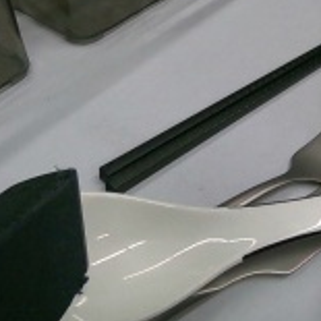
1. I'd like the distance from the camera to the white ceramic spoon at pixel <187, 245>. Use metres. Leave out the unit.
0.142
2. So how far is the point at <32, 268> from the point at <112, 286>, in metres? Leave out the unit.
0.058
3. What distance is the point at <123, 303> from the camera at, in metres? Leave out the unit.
0.129
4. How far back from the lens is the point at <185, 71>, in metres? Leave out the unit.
0.225
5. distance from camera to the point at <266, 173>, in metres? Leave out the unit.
0.182
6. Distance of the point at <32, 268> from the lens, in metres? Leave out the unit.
0.076
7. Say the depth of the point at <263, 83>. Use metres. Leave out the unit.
0.215
